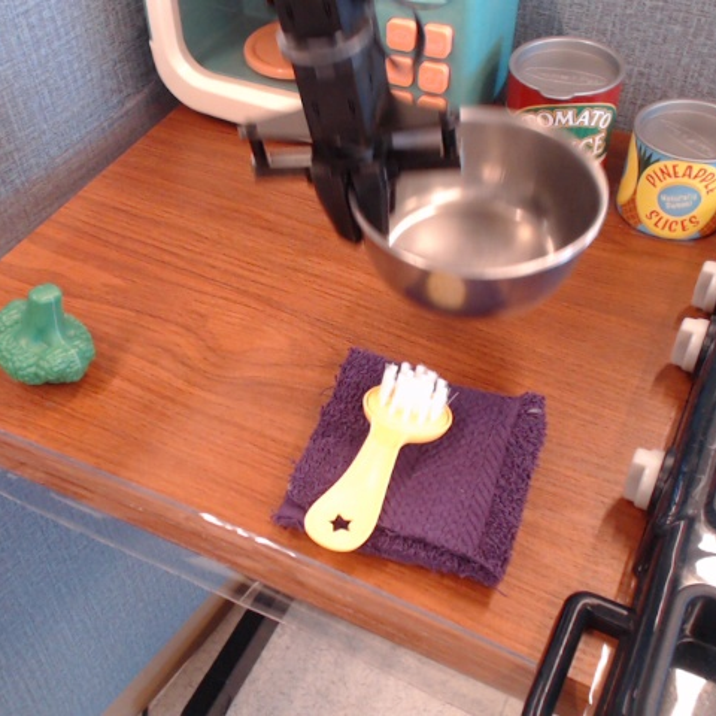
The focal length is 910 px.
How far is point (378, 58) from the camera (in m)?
0.409
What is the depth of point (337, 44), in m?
0.365
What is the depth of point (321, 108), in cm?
39.4
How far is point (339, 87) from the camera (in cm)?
38.5
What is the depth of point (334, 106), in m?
0.393
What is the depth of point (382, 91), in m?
0.417
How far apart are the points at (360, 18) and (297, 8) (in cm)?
2.9
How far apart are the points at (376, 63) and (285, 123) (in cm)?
4.9
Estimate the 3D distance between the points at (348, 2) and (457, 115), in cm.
6.8
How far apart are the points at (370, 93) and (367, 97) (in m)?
0.006
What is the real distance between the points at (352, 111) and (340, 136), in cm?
1.3
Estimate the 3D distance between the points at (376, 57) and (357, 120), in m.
0.034
